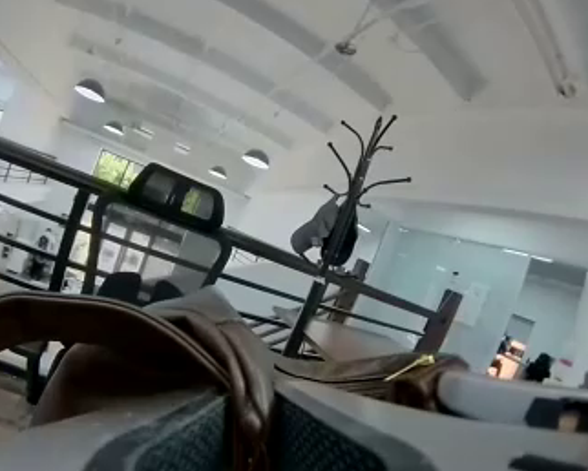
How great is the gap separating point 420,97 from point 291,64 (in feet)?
6.113

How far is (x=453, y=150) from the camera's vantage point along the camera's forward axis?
3.363m

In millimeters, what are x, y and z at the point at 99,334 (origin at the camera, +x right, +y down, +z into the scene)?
(-75, 39, 87)

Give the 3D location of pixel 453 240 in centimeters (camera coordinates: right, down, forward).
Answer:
(260.8, 6.5, 429.6)

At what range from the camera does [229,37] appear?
11.249ft

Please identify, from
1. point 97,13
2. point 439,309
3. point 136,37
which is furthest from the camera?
point 136,37

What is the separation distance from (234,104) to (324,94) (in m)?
1.767

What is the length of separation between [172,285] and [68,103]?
6514mm

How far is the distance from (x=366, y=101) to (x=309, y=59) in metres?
1.048

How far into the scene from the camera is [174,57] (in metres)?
3.869

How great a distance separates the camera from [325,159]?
5048mm

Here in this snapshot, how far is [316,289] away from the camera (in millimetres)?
1129

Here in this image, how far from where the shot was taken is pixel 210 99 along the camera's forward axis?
4.721 m

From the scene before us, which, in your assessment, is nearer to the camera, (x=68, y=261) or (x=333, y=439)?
(x=333, y=439)

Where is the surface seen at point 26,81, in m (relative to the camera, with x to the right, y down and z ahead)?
(-5.142, -3.186, 3.487)

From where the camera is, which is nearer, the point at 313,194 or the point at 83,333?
the point at 83,333

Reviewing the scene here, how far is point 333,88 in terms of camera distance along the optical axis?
3.903m

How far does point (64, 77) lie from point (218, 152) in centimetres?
377.4

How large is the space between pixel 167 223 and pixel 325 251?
2.070 ft

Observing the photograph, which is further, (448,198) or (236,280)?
(448,198)

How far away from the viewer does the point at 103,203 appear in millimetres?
762

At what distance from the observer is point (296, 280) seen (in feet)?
10.572

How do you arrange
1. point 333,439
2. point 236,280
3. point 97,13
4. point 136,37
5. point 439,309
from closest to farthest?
point 333,439
point 236,280
point 439,309
point 97,13
point 136,37
